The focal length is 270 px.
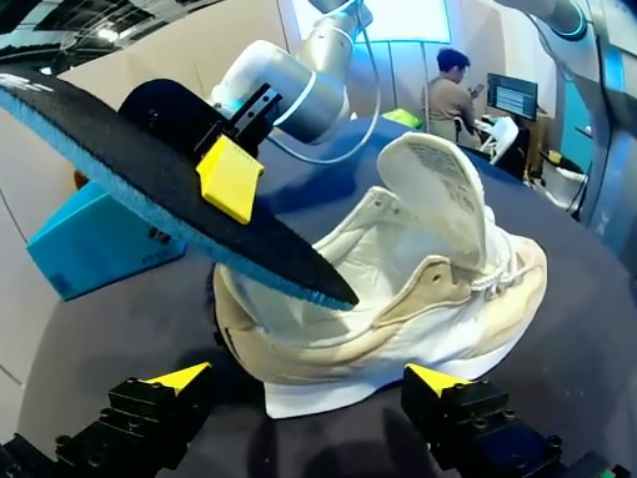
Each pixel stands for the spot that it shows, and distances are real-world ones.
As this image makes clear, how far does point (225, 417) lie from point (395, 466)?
13.6 centimetres

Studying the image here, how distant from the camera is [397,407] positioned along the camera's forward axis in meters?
0.159

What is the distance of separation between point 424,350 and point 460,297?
0.124ft

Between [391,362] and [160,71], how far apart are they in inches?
107.78

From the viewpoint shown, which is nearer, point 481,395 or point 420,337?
point 481,395

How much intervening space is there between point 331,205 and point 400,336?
306 millimetres

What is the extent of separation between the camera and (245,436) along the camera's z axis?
0.500 feet

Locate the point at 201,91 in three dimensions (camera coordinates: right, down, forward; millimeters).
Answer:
(-1019, -1359, 1946)

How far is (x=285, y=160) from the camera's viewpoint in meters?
0.637

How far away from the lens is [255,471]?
0.421ft

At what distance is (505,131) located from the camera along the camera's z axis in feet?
2.882

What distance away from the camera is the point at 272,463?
5.25 inches

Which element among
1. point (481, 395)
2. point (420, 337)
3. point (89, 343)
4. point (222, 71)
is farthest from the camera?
point (222, 71)

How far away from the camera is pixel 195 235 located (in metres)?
0.069

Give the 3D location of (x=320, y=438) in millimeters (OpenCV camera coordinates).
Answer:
(3, 140, 148)

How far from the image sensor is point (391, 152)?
0.139m

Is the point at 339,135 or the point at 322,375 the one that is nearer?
the point at 322,375

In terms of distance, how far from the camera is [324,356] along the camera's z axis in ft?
0.407

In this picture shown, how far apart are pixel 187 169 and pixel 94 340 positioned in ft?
1.078

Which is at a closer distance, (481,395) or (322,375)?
(481,395)

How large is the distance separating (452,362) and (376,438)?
0.250 feet

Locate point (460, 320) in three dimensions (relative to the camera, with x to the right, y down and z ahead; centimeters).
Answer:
(8.9, 4.8, 14.1)

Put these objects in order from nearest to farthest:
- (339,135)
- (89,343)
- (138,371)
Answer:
(138,371) → (89,343) → (339,135)
